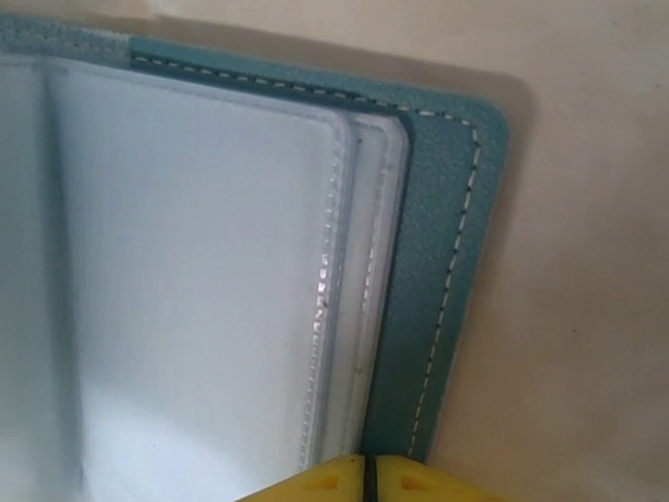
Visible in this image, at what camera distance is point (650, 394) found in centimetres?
7.2

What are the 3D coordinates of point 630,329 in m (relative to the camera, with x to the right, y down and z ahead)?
(0.041, 0.011, 0.071)

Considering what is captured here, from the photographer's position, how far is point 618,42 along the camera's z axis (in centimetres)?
6.3

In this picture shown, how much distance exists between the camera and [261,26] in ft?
0.265

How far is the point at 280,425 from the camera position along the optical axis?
0.299 ft

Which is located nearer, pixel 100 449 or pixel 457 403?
pixel 457 403

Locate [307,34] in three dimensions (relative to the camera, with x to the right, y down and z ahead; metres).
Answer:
(-0.004, -0.031, 0.078)

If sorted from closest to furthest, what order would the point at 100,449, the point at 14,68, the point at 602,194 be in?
the point at 602,194 < the point at 14,68 < the point at 100,449

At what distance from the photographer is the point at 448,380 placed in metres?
0.083

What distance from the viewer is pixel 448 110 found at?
7.2 cm

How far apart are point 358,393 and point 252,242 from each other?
0.095ft

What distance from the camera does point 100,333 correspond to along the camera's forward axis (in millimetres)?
104

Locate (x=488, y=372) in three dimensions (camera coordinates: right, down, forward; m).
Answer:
(0.024, 0.019, 0.081)

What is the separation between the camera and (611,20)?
0.207 ft

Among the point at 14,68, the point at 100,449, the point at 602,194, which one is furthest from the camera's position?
the point at 100,449

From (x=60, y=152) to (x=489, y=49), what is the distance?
0.074 m

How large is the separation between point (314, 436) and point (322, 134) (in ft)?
0.163

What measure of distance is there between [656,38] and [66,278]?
10.3 cm

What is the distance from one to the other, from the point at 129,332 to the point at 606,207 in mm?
84

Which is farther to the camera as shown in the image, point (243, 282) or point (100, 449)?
point (100, 449)

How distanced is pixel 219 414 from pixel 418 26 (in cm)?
7.2

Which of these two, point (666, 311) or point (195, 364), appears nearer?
point (666, 311)

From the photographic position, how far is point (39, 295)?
10.1cm
